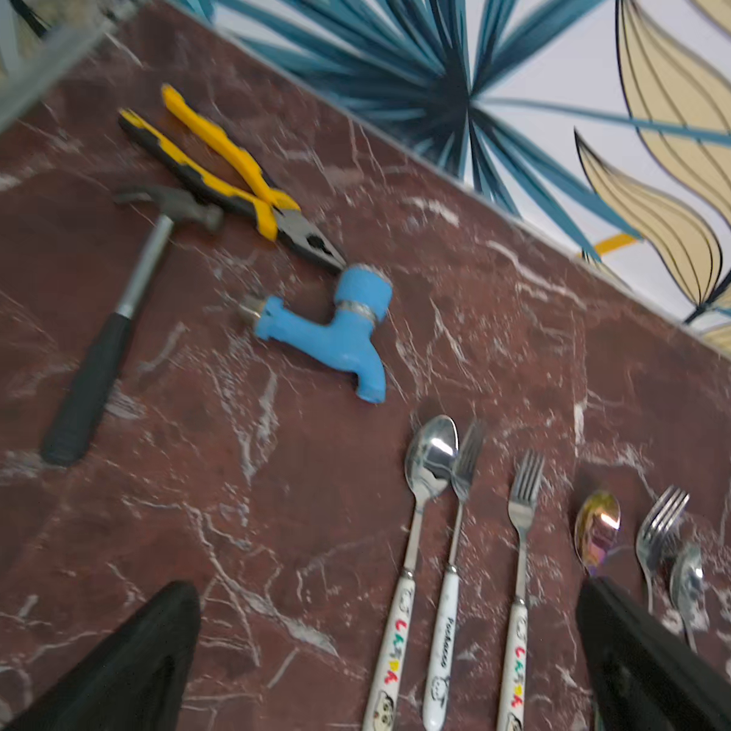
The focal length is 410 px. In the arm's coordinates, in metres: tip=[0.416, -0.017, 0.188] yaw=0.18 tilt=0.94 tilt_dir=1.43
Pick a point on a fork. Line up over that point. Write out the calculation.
Fork: pixel (524, 491)
Where the gripper would land: (270, 570)
Gap right in the image ≈ 0.183 m
Gap up in the image ≈ 0.049 m
Image right, in the arm's axes = (cos(yaw), sin(yaw)) = (cos(0.18), sin(0.18)) = (0.984, 0.179)
Image up, in the arm's axes = (-sin(yaw), cos(yaw)) = (-0.179, 0.984)
Move = gap right × image right + gap up × image up = 0.183 × (0.984, 0.179) + 0.049 × (-0.179, 0.984) = (0.171, 0.081) m
New position = tip + move = (0.416, -0.017) + (0.171, 0.081) = (0.587, 0.064) m
Length of the move = √(0.171² + 0.081²) = 0.189 m
Lined up already (within 0.02 m)? 0.189 ≥ 0.02, so no
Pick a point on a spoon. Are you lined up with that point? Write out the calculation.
Spoon: pixel (431, 452)
Where the gripper would land: (270, 570)
Gap right in the image ≈ 0.094 m
Gap up in the image ≈ 0.066 m
Image right, in the arm's axes = (cos(yaw), sin(yaw)) = (cos(0.18), sin(0.18)) = (0.984, 0.179)
Image up, in the arm's axes = (-sin(yaw), cos(yaw)) = (-0.179, 0.984)
Move = gap right × image right + gap up × image up = 0.094 × (0.984, 0.179) + 0.066 × (-0.179, 0.984) = (0.081, 0.082) m
New position = tip + move = (0.416, -0.017) + (0.081, 0.082) = (0.497, 0.065) m
Length of the move = √(0.081² + 0.082²) = 0.115 m
Lined up (within 0.02 m)? 0.115 ≥ 0.02, so no
